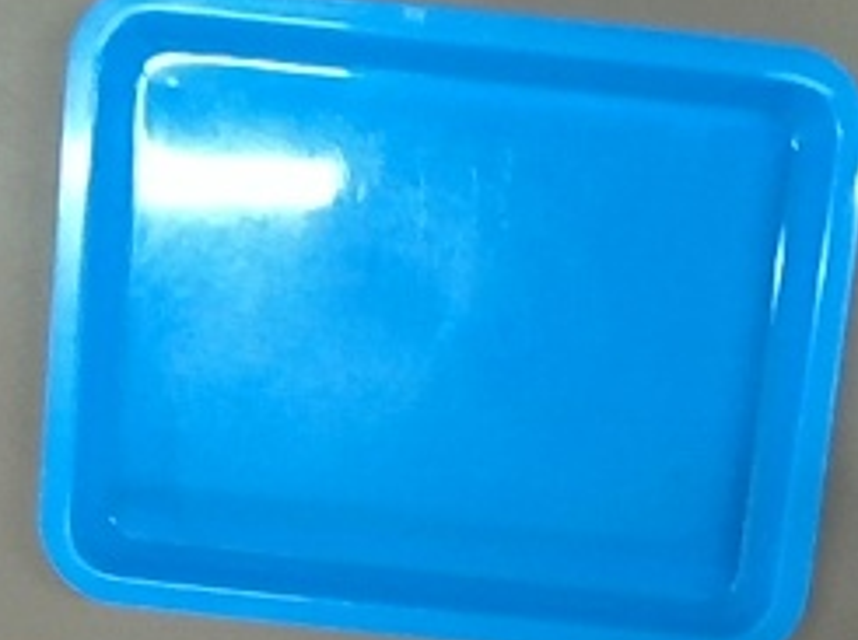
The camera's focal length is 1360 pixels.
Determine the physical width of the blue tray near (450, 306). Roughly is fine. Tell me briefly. Somewhere near 33 cm.
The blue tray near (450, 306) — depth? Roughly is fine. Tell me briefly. Around 60 cm.
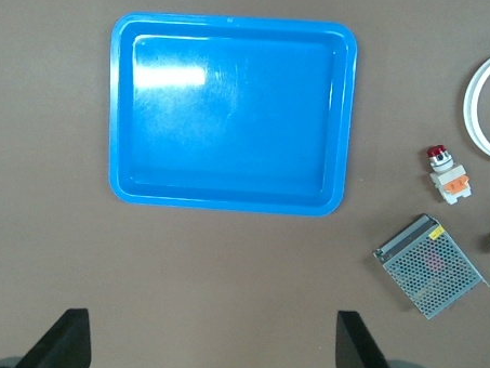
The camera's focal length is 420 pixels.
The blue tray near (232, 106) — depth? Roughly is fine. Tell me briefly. Around 60 cm.
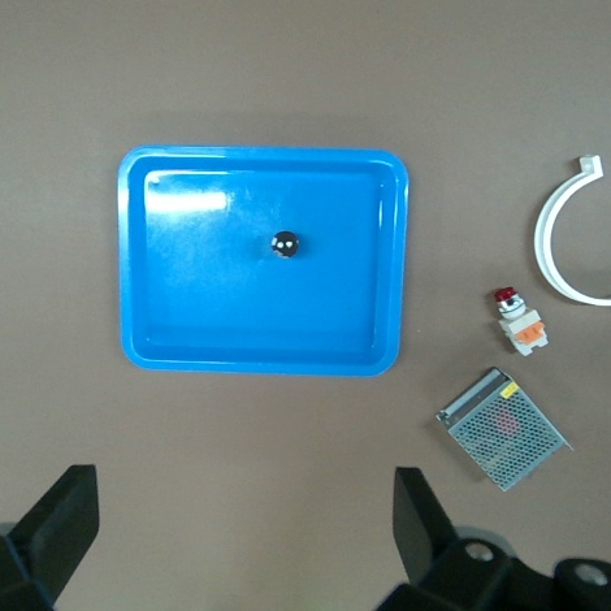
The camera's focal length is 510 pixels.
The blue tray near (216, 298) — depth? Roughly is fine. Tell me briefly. Around 62 cm.
